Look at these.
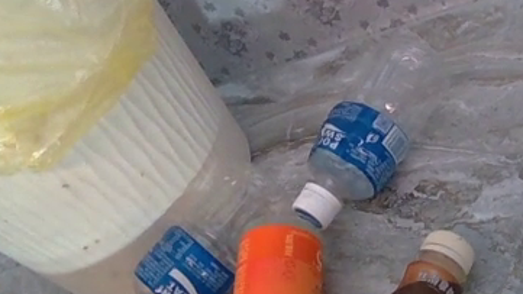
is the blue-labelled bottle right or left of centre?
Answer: Right.
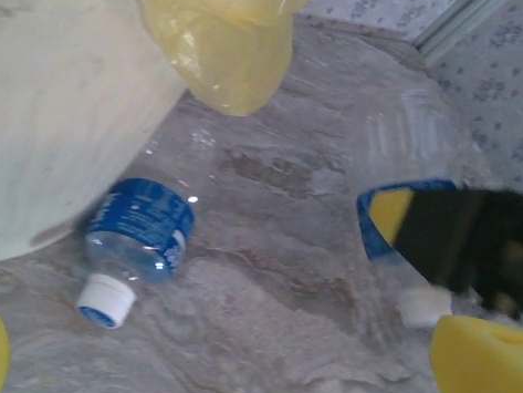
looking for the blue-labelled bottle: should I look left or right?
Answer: Left.
